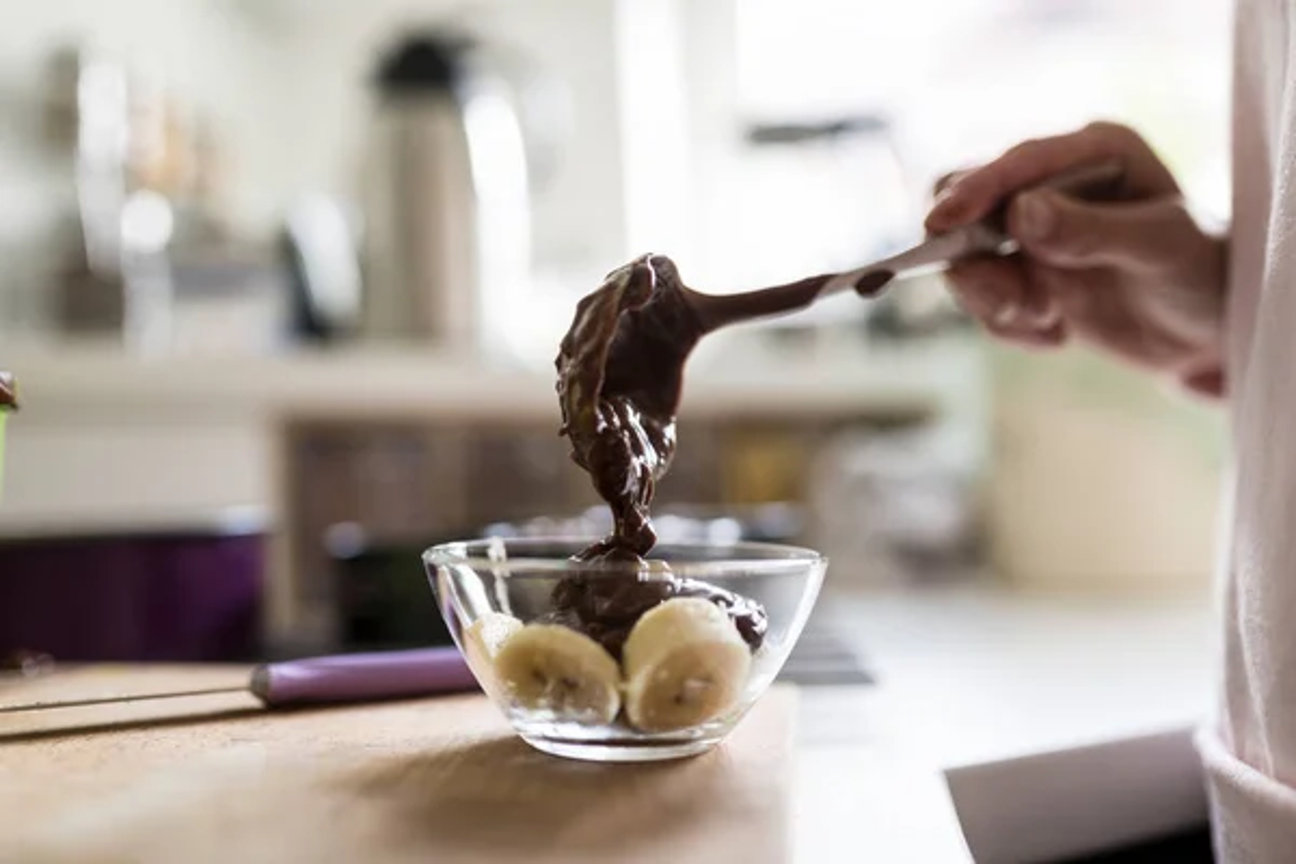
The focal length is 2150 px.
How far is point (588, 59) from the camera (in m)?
2.04
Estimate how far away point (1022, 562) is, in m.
1.41
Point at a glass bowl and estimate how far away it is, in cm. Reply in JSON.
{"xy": [623, 638], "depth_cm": 66.4}
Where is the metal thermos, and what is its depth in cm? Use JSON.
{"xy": [446, 199], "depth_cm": 166.9}
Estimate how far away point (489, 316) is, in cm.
172.3
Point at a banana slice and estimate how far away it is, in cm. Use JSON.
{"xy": [683, 666], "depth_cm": 65.7}
